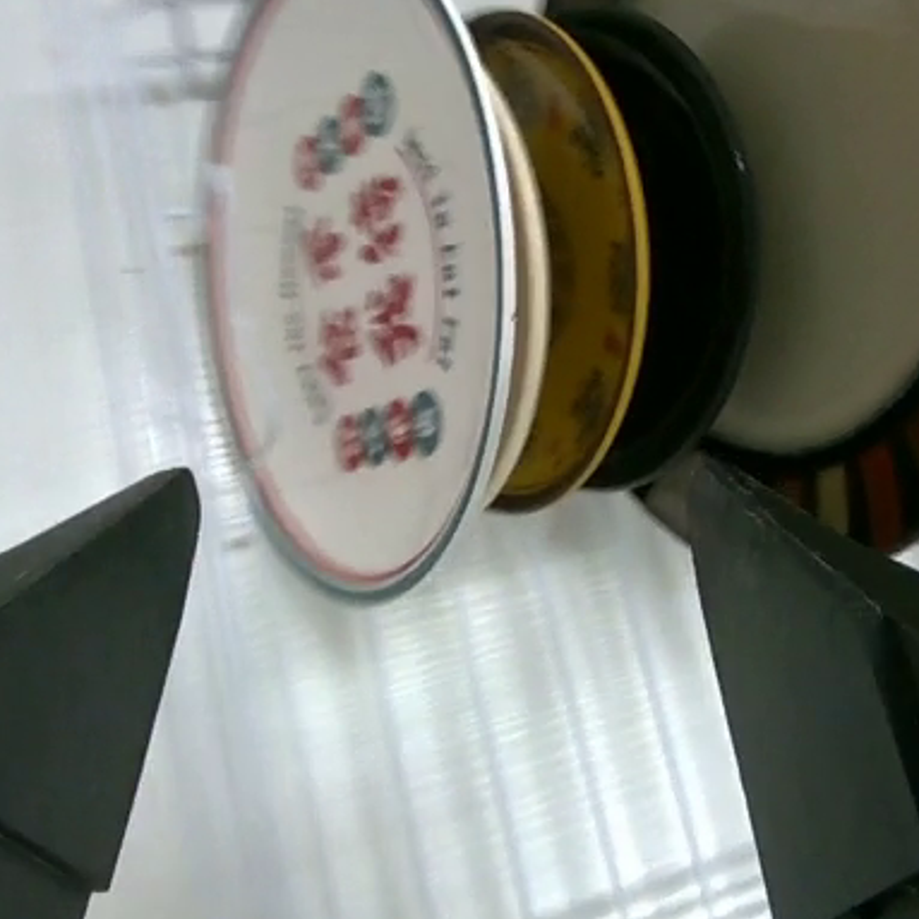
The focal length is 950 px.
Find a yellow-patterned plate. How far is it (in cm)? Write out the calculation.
Position in the image: (562, 106)
Edge pixels: (554, 26), (577, 486)
Apparent span = √((577 − 554)² + (486 − 26)²) = 461 px
Physical span ≈ 12.5 cm
Distance from the camera = focal length × physical span / apparent span = 950 × 12.5 / 461 = 25.8 cm
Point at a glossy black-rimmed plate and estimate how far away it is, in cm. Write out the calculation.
Position in the image: (697, 185)
Edge pixels: (649, 21), (677, 457)
Apparent span = √((677 − 649)² + (457 − 21)²) = 437 px
Physical span ≈ 12.2 cm
Distance from the camera = focal length × physical span / apparent span = 950 × 12.2 / 437 = 26.5 cm
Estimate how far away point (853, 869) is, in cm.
8.8
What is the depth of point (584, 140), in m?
0.249
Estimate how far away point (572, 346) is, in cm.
25.5
